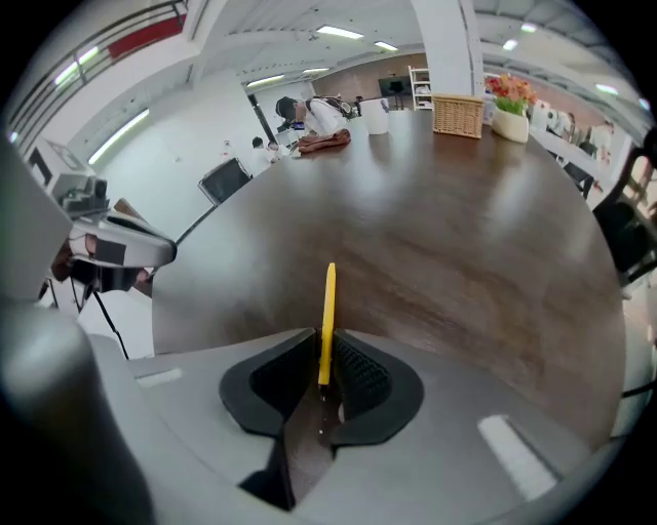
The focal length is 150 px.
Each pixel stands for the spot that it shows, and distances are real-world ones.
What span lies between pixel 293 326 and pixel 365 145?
0.389 metres

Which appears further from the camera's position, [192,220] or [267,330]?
[192,220]

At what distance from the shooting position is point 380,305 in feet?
0.341

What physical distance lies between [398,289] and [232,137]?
382.2 cm

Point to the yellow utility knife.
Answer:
(326, 318)

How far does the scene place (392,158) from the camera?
0.232 meters

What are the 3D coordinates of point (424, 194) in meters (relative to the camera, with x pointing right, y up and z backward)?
(0.112, 0.075, -0.157)

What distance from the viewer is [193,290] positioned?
7.19 inches

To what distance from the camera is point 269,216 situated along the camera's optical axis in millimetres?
227

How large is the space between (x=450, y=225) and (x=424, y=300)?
3.27 inches

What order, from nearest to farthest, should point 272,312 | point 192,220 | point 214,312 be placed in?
point 272,312 → point 214,312 → point 192,220

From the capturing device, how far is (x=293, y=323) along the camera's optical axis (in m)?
0.115

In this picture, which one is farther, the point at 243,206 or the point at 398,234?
the point at 243,206

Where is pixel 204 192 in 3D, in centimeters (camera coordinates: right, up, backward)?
(-223.7, 119.3, -222.7)

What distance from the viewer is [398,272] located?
0.114 metres

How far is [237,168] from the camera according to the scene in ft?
7.731

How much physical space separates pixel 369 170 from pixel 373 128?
0.247 m

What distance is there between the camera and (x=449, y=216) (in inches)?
5.06
